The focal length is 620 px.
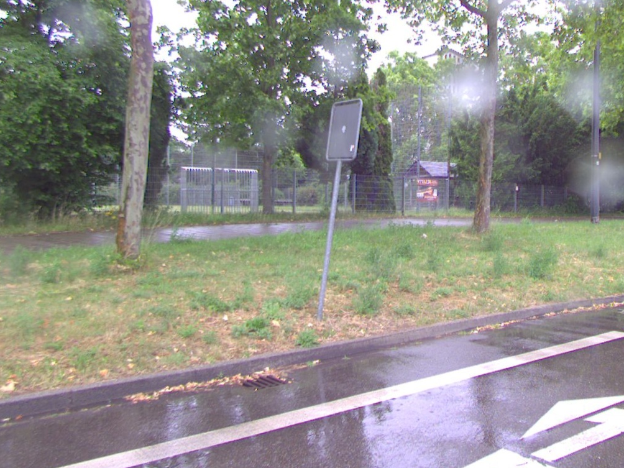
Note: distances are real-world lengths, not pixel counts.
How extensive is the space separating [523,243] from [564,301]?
4577mm

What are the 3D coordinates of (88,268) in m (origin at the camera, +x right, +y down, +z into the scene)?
(-2.80, 0.41, 8.29)

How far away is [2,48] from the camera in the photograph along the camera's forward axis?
1519cm

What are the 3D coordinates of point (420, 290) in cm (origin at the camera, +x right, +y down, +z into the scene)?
(155, 77, 864)

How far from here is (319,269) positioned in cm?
926

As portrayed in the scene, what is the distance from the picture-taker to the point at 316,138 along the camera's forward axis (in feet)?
67.0

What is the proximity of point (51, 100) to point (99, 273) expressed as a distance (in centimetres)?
785

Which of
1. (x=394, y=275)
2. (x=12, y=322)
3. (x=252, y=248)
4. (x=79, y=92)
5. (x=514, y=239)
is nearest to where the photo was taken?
(x=12, y=322)

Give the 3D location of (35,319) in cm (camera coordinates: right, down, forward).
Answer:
(-264, 78, 640)

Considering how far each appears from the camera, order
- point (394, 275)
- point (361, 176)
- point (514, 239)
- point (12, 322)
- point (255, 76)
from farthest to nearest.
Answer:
point (361, 176) → point (255, 76) → point (514, 239) → point (394, 275) → point (12, 322)

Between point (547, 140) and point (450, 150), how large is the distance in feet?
15.0

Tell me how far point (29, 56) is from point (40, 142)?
81.9 inches

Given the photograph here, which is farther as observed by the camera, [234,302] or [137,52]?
[137,52]

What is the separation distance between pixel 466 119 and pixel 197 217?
16638 mm

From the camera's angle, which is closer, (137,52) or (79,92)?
(137,52)

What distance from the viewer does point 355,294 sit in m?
8.19

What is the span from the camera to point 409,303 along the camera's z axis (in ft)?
26.4

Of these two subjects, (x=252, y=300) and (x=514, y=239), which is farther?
(x=514, y=239)

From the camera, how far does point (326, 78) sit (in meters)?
21.5

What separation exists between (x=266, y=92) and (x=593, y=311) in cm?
1349

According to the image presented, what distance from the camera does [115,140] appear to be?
56.9 feet

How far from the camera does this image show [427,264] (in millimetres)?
10219

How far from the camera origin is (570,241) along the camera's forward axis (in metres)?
14.2
